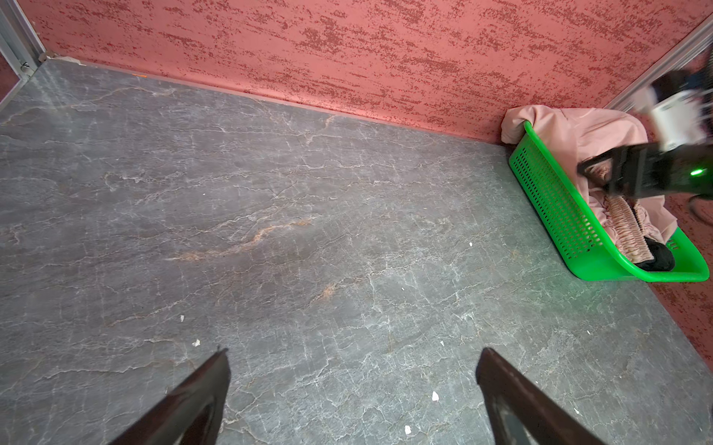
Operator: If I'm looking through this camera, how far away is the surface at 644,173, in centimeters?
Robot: 33.6 centimeters
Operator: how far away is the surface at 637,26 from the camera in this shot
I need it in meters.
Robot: 0.500 meters
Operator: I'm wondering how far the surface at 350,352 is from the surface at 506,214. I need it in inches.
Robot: 16.7 inches
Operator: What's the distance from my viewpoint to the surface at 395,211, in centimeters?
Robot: 42.7 centimeters
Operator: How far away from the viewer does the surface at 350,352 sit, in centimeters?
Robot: 29.0 centimeters
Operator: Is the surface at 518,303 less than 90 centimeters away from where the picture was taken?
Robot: yes
